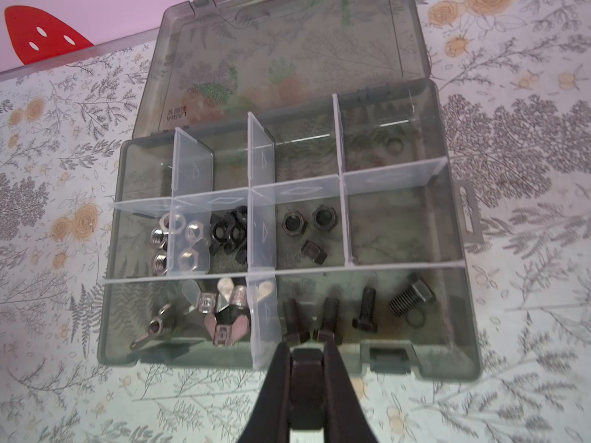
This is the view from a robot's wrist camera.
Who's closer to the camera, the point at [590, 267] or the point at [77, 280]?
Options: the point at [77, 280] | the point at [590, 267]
the point at [590, 267]
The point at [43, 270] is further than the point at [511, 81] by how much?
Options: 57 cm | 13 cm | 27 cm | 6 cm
13 cm
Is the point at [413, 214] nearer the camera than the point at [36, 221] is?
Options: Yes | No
Yes
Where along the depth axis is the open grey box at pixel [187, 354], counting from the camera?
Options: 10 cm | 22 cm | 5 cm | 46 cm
22 cm
